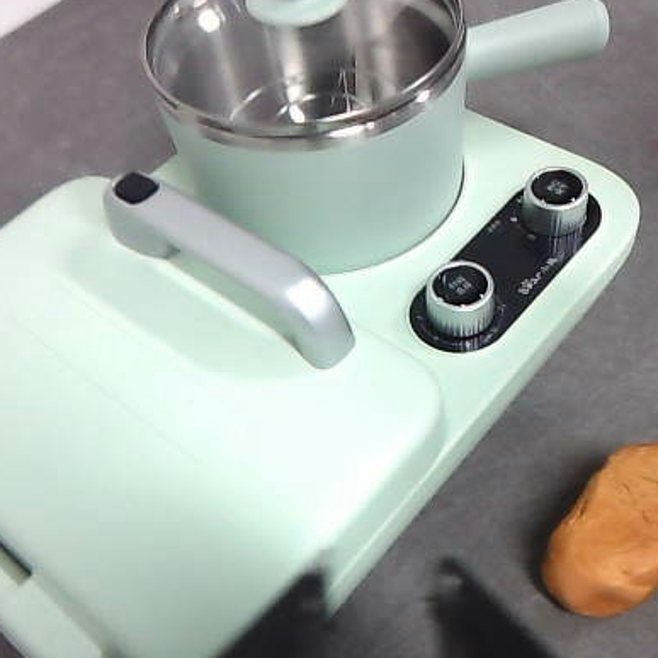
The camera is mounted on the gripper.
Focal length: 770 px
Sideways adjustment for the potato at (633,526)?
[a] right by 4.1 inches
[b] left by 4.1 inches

a

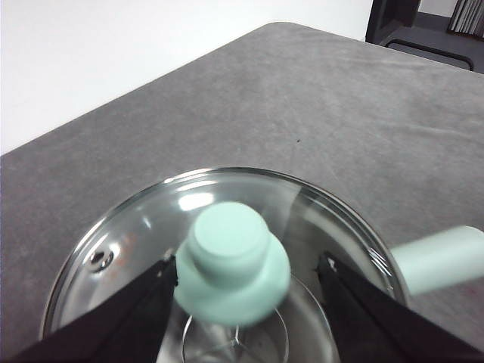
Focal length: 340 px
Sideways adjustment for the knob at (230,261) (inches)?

left by 0.3 inches

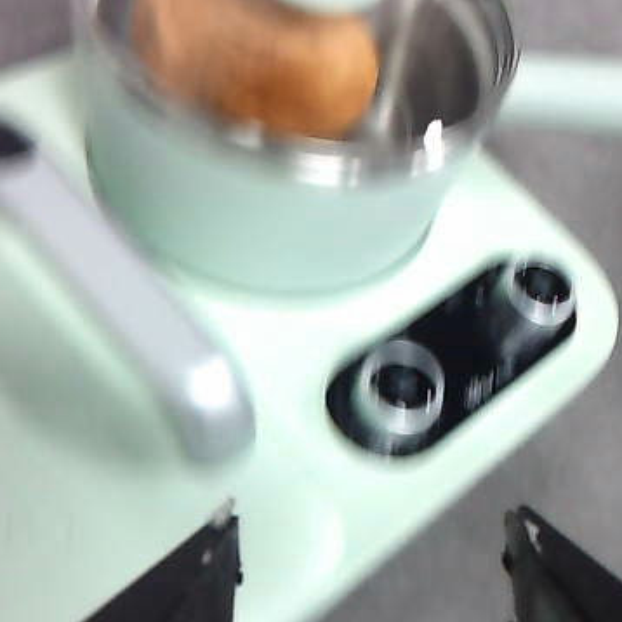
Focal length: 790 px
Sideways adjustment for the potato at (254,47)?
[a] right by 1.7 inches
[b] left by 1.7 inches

b

